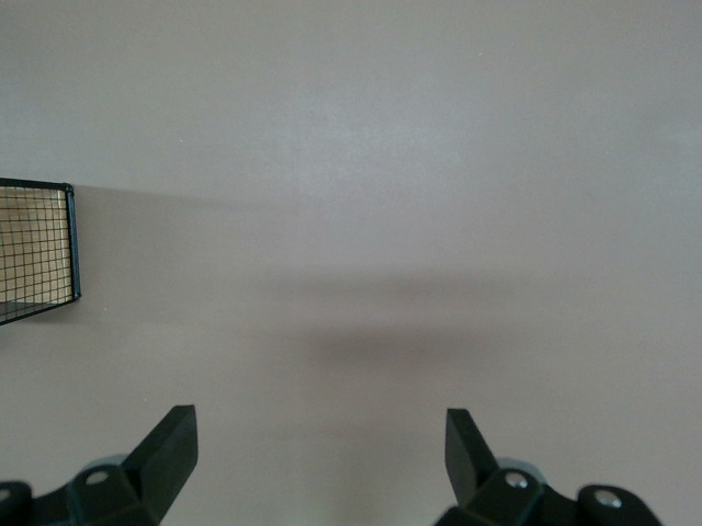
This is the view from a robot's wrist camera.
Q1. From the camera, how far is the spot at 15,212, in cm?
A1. I'd estimate 52.3 cm.

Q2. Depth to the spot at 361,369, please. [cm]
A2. Approximately 57.8 cm.

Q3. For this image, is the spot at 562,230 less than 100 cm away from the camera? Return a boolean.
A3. True

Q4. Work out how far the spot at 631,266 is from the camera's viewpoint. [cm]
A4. Approximately 54.5 cm.

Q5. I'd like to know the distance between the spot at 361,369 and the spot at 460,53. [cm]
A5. About 42.4 cm apart.

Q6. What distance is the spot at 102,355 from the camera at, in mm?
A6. Around 589 mm.

